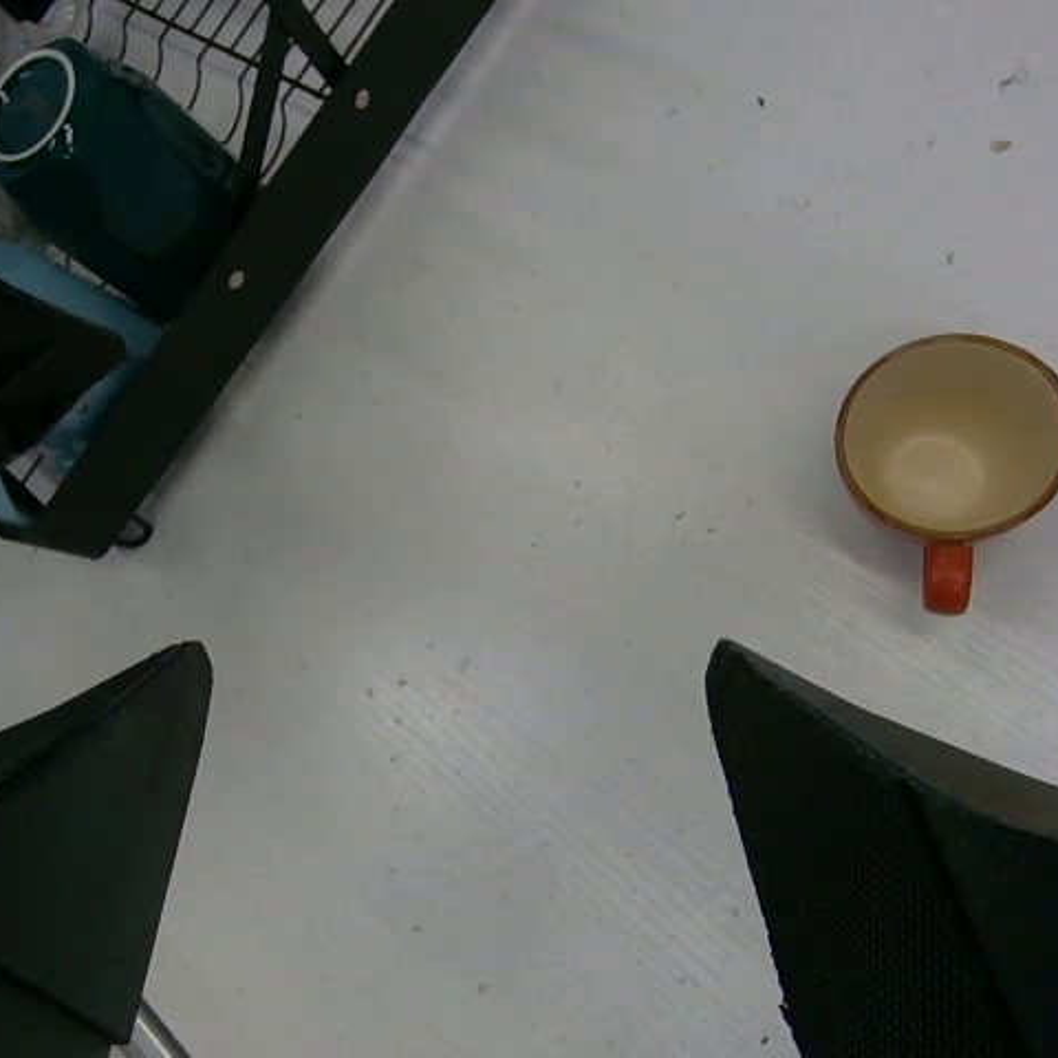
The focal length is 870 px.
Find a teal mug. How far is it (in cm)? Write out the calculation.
Position in the image: (102, 159)
Opposite edges: (53, 242), (164, 96)
Span in pixels = sqrt((164 - 53)^2 + (242 - 96)^2) = 183 px
True span ≈ 7.1 cm
Depth = focal length * true span / span in pixels = 870 * 7.1 / 183 = 33.8 cm
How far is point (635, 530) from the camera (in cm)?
34.2
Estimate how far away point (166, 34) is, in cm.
47.2
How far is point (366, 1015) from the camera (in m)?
0.343
